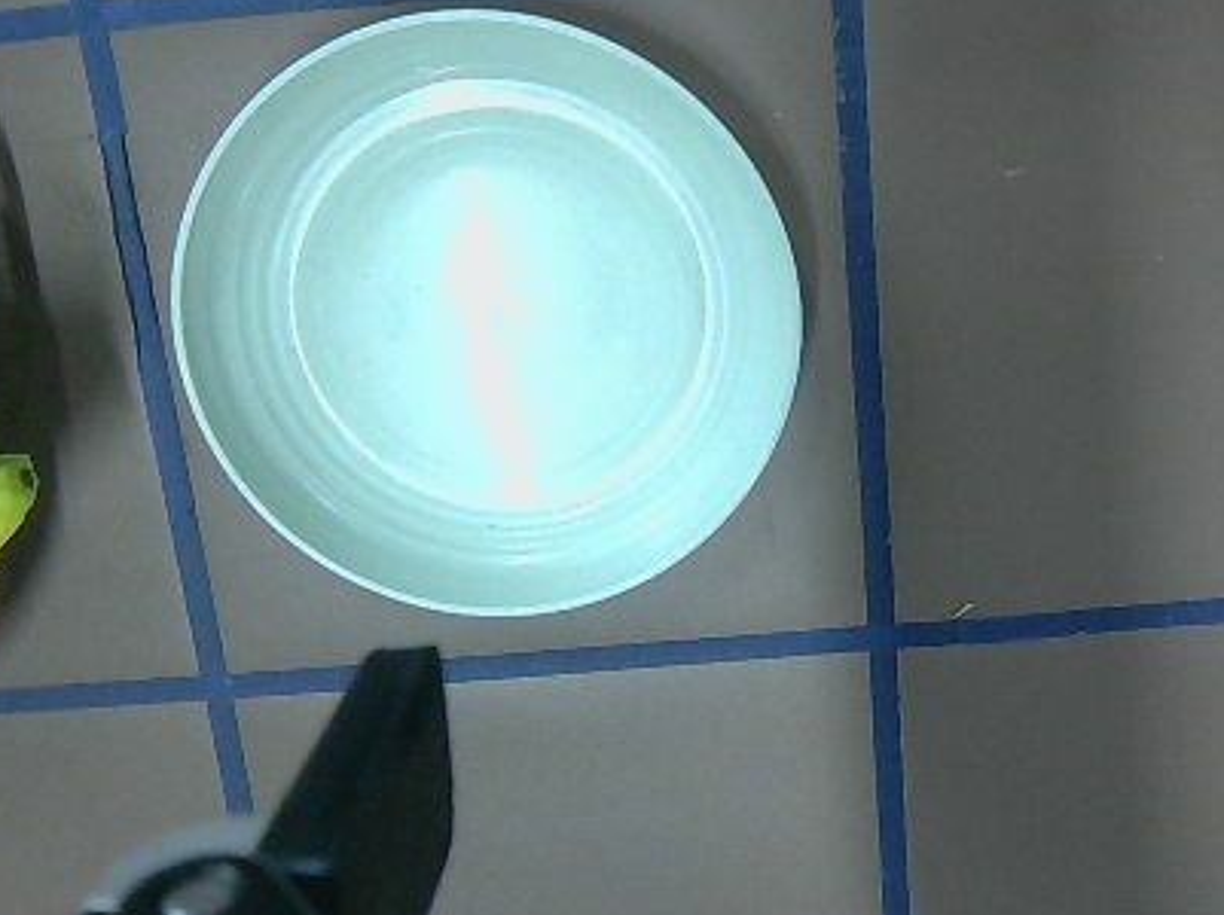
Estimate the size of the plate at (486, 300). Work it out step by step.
True size ≈ 19.7 cm
Edges: (262, 91), (707, 535)
Size in the image = sqrt((707 - 262)^2 + (535 - 91)^2) = 629 px
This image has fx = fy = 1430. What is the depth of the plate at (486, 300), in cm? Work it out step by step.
Distance = focal length * true size / size in the image = 1430 * 19.7 / 629 = 44.8 cm
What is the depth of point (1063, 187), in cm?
46.7
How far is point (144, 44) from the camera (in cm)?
45.0
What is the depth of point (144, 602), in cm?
50.0
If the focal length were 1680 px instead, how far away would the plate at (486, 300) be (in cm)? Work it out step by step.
Distance = focal length * true size / size in the image = 1680 * 19.7 / 629 = 52.6 cm
